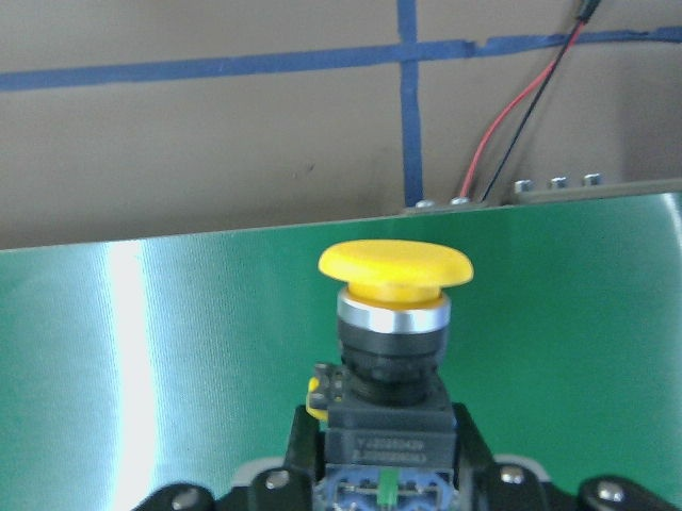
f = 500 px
**Question:** Check whether the distance from the camera to the surface at (210,105) exceeds 20 in. Format: JSON
**Answer:** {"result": false}

**Question:** depth from camera for the surface at (451,151)
[inches] Format: JSON
**Answer:** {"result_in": 10.6}

**Question:** What depth does the camera see the surface at (358,193) at? [inches] Format: JSON
**Answer:** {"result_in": 10.7}

**Question:** Calculate the distance from the surface at (366,401) to the surface at (647,240). [inches] Format: JSON
**Answer:** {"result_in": 5.7}

**Question:** Which sits closer to the camera, the surface at (197,183) or the surface at (125,346), in this frame? Format: JSON
**Answer:** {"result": "surface at (125,346)"}

**Question:** Is it the surface at (647,240) or the surface at (366,401) that's closer to the camera? Format: JSON
**Answer:** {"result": "surface at (366,401)"}

**Question:** Can you measure the surface at (125,346) to the surface at (358,193)? [inches] Format: JSON
**Answer:** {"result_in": 5.5}

